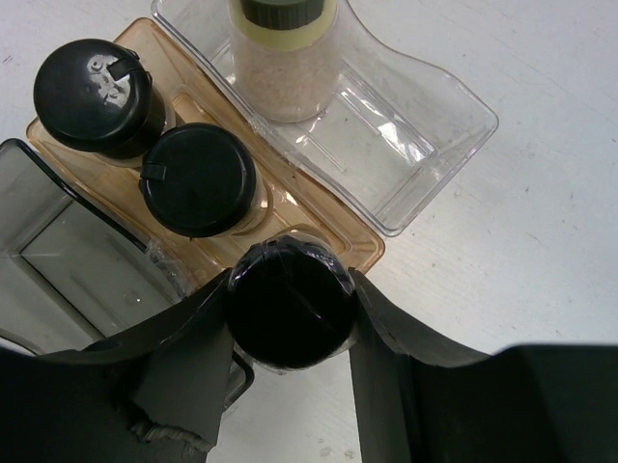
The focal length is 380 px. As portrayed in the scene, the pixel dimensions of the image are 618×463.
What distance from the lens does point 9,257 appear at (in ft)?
0.758

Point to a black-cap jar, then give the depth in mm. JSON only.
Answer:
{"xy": [289, 301], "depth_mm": 123}

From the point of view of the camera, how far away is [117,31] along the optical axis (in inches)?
9.40

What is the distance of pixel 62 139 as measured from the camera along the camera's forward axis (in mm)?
132

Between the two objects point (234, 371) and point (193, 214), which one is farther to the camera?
point (234, 371)

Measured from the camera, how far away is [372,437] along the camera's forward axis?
0.299ft

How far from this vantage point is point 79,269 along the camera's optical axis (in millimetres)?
234

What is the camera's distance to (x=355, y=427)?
0.239m

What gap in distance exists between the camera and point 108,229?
23.5 cm

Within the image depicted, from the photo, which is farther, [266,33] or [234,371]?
[234,371]

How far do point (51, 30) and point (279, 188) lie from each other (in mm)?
176

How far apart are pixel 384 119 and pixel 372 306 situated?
0.172m

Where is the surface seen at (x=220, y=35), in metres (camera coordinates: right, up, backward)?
(-0.057, 0.130, -0.241)

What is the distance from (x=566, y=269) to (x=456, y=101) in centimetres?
13.2

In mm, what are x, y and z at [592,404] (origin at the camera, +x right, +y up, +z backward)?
(24, -14, -31)

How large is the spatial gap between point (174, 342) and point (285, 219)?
6.53 inches

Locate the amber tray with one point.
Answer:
(309, 207)

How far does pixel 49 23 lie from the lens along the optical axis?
0.237m

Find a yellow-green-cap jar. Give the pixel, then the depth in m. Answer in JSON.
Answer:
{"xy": [283, 48], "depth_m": 0.159}

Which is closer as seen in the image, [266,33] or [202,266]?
[266,33]
